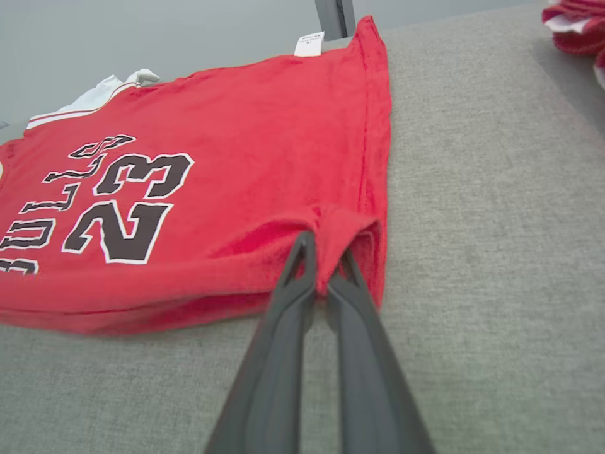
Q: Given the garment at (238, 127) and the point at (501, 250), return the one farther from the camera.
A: the garment at (238, 127)
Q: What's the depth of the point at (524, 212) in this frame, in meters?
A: about 0.134 m
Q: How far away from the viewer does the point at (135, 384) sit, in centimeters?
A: about 14.6 cm
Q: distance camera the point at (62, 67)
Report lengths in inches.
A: about 28.4 in
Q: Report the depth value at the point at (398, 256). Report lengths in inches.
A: about 5.5 in
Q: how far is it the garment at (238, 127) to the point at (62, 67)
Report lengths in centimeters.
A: about 75.2 cm
